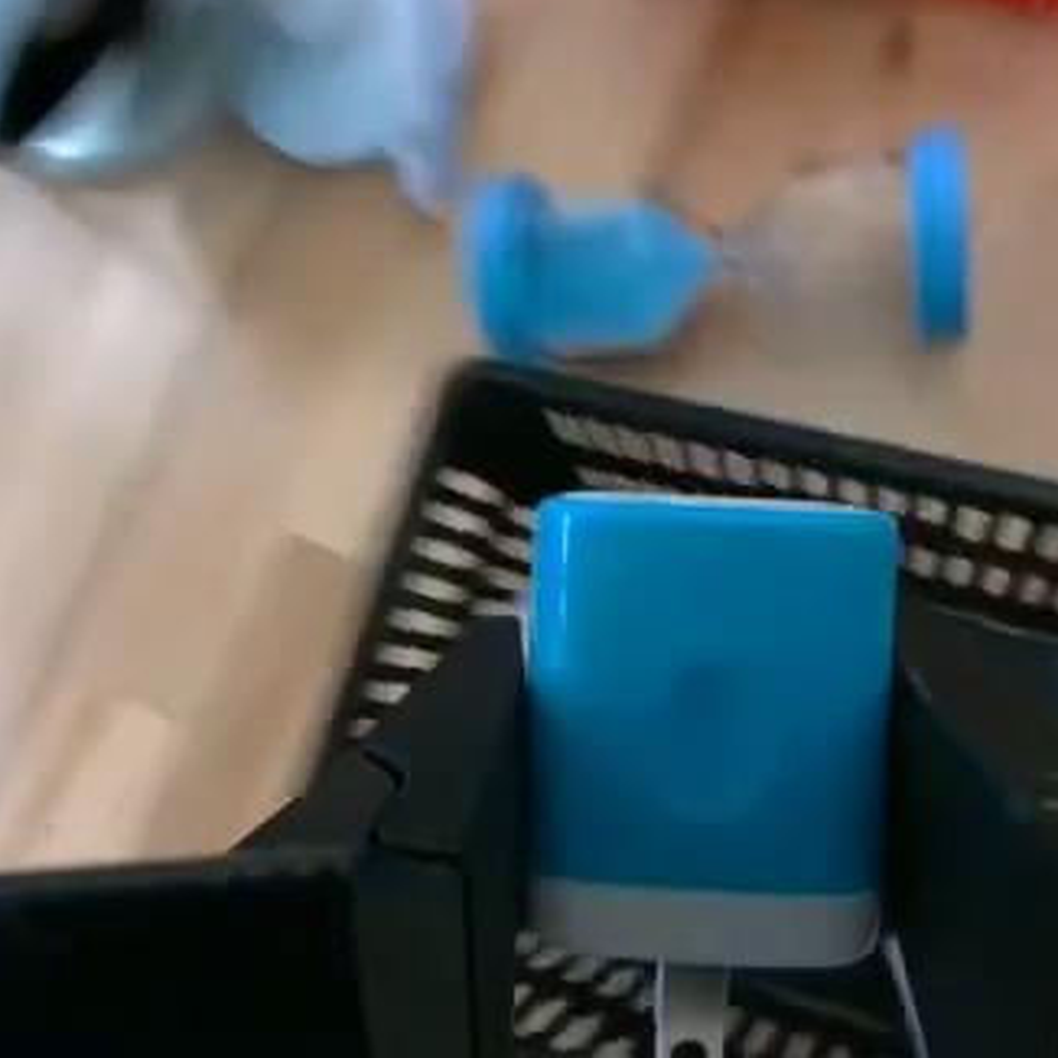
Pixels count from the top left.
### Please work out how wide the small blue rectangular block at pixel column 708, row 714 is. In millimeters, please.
About 29 mm, judging by the image.

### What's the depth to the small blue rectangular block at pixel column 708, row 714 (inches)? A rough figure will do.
It's roughly 3 in from the lens.

